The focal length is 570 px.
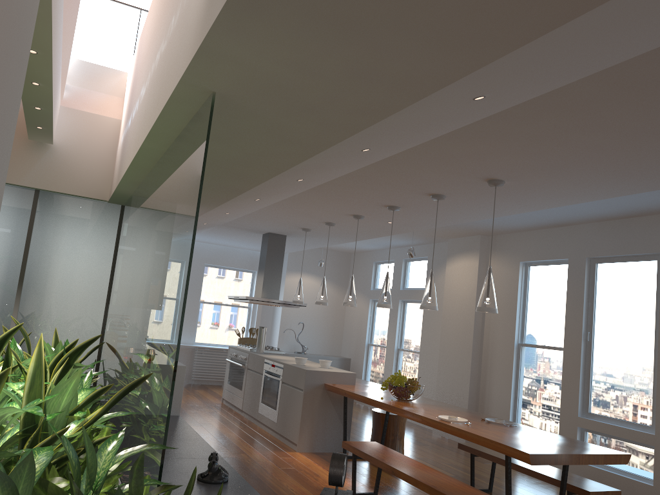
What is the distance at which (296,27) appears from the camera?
1.85 metres

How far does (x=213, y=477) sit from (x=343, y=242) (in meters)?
5.37

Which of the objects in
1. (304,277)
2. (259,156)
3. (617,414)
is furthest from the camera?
(304,277)

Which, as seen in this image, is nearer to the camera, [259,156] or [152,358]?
[152,358]

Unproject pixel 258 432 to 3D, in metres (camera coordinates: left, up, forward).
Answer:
(0.82, -2.14, 6.59)

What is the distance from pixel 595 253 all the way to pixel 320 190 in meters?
3.08

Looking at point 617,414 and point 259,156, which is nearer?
point 259,156

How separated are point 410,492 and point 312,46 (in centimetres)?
405

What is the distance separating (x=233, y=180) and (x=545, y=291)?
4.31m

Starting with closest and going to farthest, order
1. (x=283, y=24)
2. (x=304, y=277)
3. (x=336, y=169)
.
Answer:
1. (x=283, y=24)
2. (x=336, y=169)
3. (x=304, y=277)

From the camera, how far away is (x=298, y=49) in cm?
200

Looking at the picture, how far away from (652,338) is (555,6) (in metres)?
4.81

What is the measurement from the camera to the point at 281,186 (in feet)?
14.9

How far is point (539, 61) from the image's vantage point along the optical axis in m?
2.06

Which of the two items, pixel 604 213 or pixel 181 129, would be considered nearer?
pixel 181 129

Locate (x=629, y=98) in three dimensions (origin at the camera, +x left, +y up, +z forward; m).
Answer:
(-1.40, 0.70, 2.68)

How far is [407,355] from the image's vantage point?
29.7 ft

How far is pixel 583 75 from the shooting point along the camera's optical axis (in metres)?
2.46

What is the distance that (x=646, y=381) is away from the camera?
5418 mm

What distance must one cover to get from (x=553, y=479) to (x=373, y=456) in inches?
52.6

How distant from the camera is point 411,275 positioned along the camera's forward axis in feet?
30.5

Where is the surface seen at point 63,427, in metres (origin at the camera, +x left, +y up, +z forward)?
(1.37, -0.92, 2.93)

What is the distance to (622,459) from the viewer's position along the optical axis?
370cm
